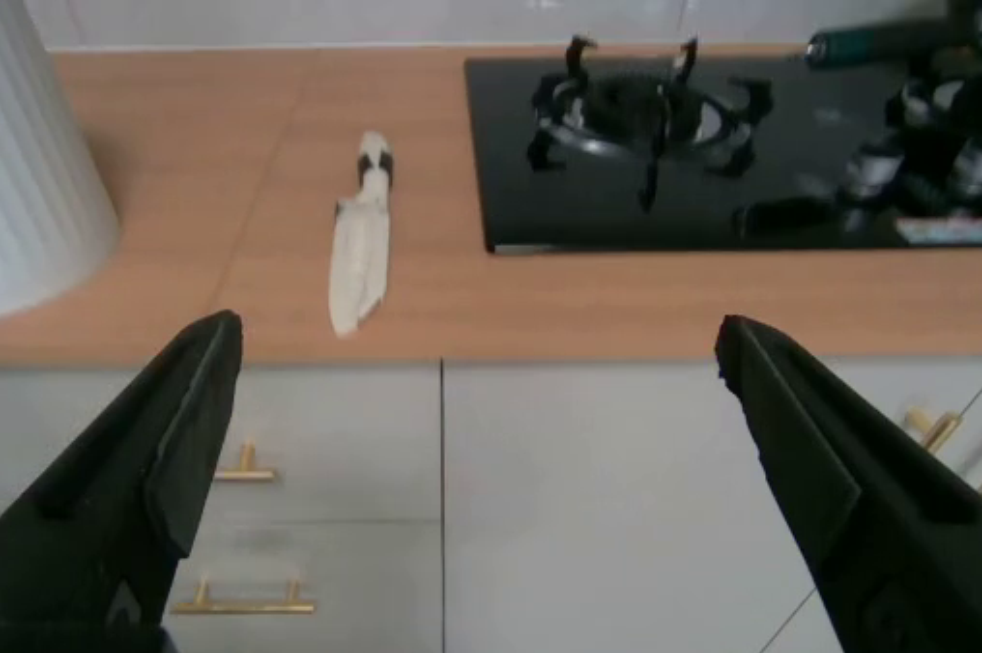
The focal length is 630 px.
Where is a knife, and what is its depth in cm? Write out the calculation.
Pixel: (358, 259)
Opposite edges: (333, 233), (389, 236)
Size in the image = √((389 - 333)² + (236 - 233)²) = 56 px
Real size ≈ 4.2 cm
Depth = focal length · real size / size in the image = 630 · 4.2 / 56 = 47.2 cm
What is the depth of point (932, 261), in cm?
45.7
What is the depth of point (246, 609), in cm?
64.7
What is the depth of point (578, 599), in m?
0.715
